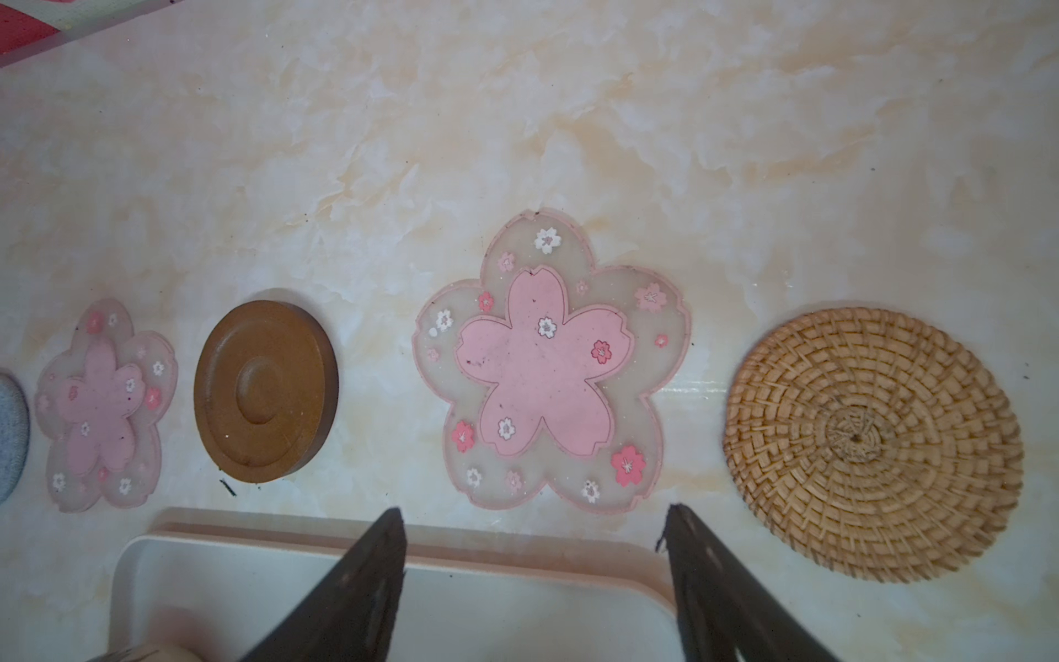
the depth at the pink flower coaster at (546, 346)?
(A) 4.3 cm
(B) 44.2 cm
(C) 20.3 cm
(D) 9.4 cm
C
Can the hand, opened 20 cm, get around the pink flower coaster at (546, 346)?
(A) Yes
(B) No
A
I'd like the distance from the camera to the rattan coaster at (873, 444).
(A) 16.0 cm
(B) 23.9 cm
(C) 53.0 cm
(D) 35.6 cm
A
